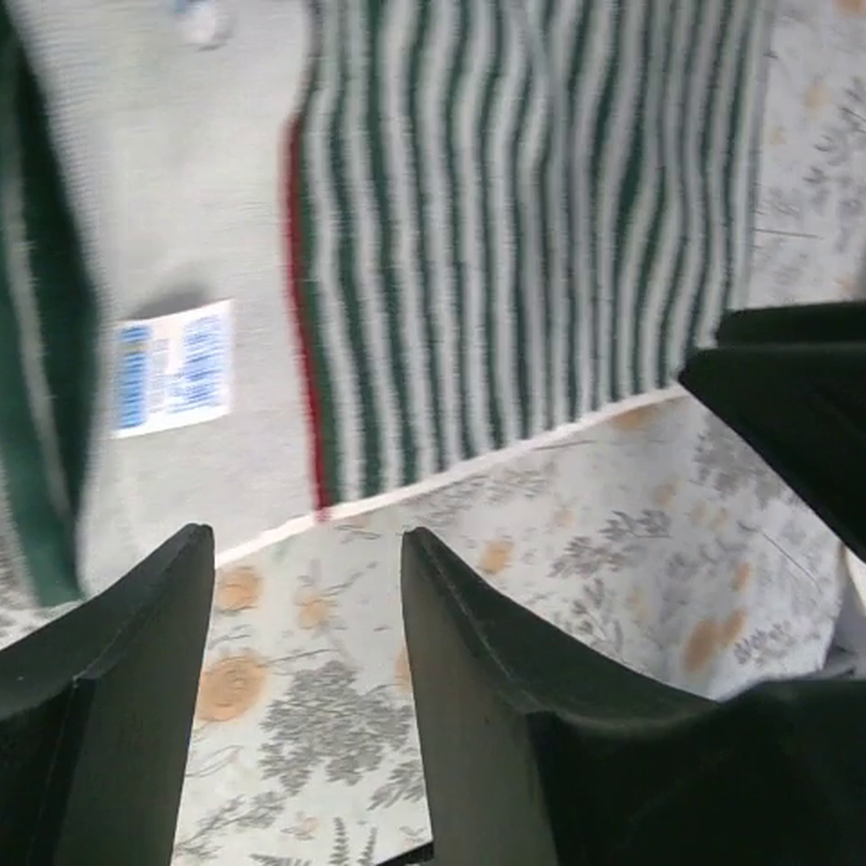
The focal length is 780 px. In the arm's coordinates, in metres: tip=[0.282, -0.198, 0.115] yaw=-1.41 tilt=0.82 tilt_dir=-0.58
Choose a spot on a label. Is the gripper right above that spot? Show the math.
Label: pixel (174, 347)
Where the gripper would land: (128, 435)
Error right in the image ≈ 0.016 m
Error up in the image ≈ 0.023 m
Image right, in the arm's axes = (cos(yaw), sin(yaw)) = (cos(-1.41), sin(-1.41)) = (0.160, -0.987)
Image up, in the arm's axes = (-sin(yaw), cos(yaw)) = (0.987, 0.160)
Move = error right × image right + error up × image up = 0.016 × (0.160, -0.987) + 0.023 × (0.987, 0.160) = (0.025, -0.012) m
Target = tip + move = (0.282, -0.198) + (0.025, -0.012) = (0.307, -0.210) m
Distance to move = √(0.025² + (-0.012)²) = 0.028 m
Lined up (within 0.02 m)? 0.028 ≥ 0.02, so no
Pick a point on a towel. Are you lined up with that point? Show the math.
Towel: pixel (424, 202)
Where the gripper would land: (128, 435)
Error right in the image ≈ 0.121 m
Error up in the image ≈ 0.061 m
Image right, in the arm's axes = (cos(yaw), sin(yaw)) = (cos(-1.41), sin(-1.41)) = (0.160, -0.987)
Image up, in the arm's axes = (-sin(yaw), cos(yaw)) = (0.987, 0.160)
Move = error right × image right + error up × image up = 0.121 × (0.160, -0.987) + 0.061 × (0.987, 0.160) = (0.080, -0.110) m
Target = tip + move = (0.282, -0.198) + (0.080, -0.110) = (0.362, -0.308) m
Distance to move = √(0.080² + (-0.110)²) = 0.136 m
Lined up (within 0.02 m)? 0.136 ≥ 0.02, so no
